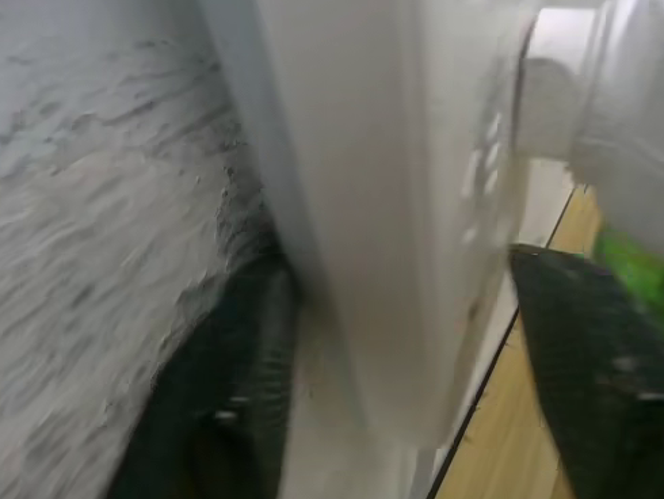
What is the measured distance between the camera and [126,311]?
76mm

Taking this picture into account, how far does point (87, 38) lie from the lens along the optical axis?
2.42 inches

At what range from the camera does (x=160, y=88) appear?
7.1cm

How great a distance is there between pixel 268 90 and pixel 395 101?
0.052ft

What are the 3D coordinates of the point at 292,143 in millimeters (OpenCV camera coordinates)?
(-5, -14, 69)

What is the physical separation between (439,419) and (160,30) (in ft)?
0.304

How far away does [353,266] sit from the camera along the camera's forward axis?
80 millimetres

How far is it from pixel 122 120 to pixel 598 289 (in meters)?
0.068

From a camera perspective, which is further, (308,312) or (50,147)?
(308,312)

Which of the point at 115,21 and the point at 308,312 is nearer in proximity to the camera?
the point at 115,21

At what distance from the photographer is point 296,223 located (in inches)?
3.07

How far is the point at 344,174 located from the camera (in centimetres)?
6.9

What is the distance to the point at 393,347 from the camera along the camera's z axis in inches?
3.67

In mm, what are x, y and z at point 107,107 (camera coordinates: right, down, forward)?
(-27, -17, 66)

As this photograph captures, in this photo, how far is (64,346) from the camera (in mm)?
69

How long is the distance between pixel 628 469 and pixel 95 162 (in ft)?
0.243

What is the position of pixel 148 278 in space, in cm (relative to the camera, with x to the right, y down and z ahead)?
(-2.6, 0.4, 7.8)

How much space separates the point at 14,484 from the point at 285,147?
0.053 metres

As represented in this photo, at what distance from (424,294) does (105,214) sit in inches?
1.78

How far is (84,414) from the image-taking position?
0.244 ft

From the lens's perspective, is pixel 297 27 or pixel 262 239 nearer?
pixel 297 27
